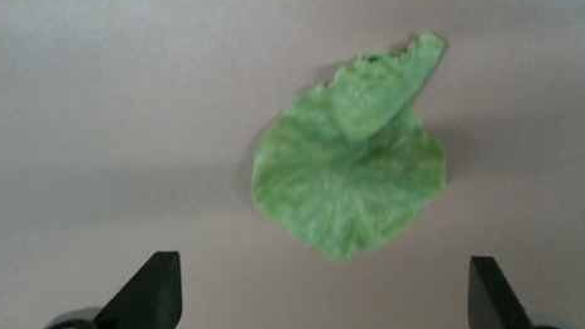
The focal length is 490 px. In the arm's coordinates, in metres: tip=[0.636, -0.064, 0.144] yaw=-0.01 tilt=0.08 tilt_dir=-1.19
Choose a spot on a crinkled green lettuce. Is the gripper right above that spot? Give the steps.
Crinkled green lettuce: pixel (348, 165)
Spot straight below the gripper: (332, 165)
Offset right in the picture ≈ 0.009 m
Offset up in the picture ≈ 0.000 m
Picture right, in the arm's axes = (cos(yaw), sin(yaw)) = (cos(-0.01), sin(-0.01)) = (1.000, -0.010)
Picture up, in the arm's axes = (-sin(yaw), cos(yaw)) = (0.010, 1.000)
Move = offset right × picture right + offset up × picture up = 0.009 × (1.000, -0.010) + 0.000 × (0.010, 1.000) = (0.009, 0.000) m
Target = tip + move = (0.636, -0.064) + (0.009, 0.000) = (0.645, -0.064) m
Length of the move = √(0.009² + 0.000²) = 0.009 m
Lined up (within 0.02 m)? 0.009 < 0.02, so yes
